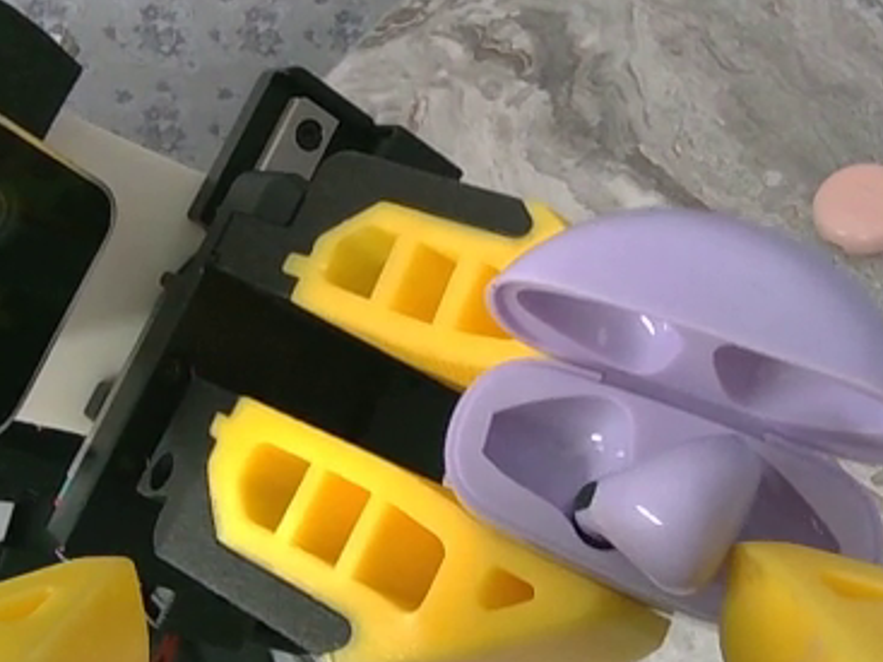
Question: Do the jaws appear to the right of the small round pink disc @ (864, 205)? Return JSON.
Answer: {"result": false}

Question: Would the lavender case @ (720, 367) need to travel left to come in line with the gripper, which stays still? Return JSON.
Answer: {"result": true}

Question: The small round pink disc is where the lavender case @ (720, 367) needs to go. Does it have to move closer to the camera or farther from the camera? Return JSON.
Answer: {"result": "farther"}

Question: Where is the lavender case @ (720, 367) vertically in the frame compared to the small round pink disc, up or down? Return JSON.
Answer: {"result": "down"}

